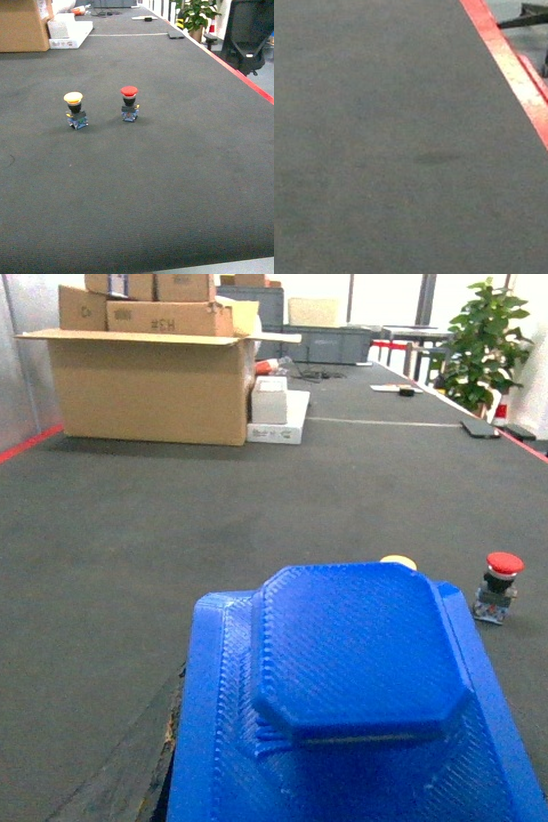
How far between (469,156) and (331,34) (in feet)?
1.023

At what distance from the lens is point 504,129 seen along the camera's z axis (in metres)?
0.542

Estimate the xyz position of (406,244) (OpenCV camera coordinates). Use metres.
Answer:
(-0.003, 0.077, 0.412)

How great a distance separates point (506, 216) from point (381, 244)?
9.9 centimetres

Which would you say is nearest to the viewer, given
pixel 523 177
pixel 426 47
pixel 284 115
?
pixel 523 177

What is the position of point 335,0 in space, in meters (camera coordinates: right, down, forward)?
(-0.111, -0.202, 0.837)

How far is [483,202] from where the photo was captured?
45.1cm

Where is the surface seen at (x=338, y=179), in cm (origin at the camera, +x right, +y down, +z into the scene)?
(-6.0, 3.5, 47.2)

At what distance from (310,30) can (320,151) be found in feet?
0.939

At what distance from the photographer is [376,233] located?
42.1 centimetres

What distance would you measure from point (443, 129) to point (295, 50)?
9.68 inches

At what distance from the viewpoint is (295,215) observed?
0.435m

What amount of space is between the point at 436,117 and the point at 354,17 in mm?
288

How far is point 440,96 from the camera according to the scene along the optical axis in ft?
1.963

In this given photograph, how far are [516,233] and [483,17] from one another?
17.15 inches

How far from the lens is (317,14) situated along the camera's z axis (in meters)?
0.788

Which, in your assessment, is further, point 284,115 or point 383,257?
point 284,115

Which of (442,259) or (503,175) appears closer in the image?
(442,259)

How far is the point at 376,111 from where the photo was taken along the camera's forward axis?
1.867 ft

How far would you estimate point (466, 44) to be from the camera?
0.716m

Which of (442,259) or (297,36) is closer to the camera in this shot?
(442,259)

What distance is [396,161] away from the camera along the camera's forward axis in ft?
1.626

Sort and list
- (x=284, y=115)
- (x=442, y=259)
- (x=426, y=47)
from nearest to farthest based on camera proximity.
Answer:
1. (x=442, y=259)
2. (x=284, y=115)
3. (x=426, y=47)
